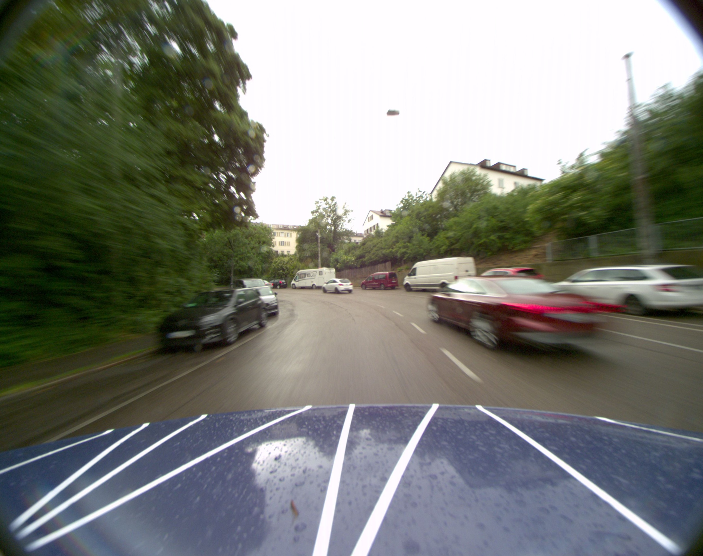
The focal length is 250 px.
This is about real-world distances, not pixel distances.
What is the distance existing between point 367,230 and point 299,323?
59.8m

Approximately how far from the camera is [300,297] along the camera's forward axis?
2262cm

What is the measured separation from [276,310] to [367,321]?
507 centimetres

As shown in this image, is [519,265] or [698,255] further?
[519,265]

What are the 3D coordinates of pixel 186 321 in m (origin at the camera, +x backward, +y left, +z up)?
(-6.04, 4.08, -1.00)

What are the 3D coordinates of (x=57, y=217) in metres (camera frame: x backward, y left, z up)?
(-4.29, 5.12, 1.09)

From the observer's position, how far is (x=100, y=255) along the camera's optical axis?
666 centimetres

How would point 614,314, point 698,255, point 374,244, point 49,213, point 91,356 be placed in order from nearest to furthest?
point 614,314, point 49,213, point 91,356, point 698,255, point 374,244

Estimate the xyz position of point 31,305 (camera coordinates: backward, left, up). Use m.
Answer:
(-5.52, 7.19, -0.54)

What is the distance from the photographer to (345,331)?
8.10 meters

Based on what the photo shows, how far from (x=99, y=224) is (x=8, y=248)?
5.54 ft

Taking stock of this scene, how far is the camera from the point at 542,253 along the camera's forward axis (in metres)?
16.9

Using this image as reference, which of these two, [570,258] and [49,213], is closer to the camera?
[49,213]

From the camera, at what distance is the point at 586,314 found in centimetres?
321

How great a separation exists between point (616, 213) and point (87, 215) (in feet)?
71.9

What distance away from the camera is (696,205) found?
34.3ft

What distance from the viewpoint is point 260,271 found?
5490 cm

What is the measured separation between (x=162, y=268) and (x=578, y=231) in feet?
66.5

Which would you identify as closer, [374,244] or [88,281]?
[88,281]

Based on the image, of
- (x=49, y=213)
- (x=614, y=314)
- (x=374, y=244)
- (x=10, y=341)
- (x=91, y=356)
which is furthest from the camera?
(x=374, y=244)

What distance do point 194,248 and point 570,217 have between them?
19708 mm

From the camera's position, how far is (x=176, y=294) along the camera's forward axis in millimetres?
10253

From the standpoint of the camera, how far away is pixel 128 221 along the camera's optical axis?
612cm
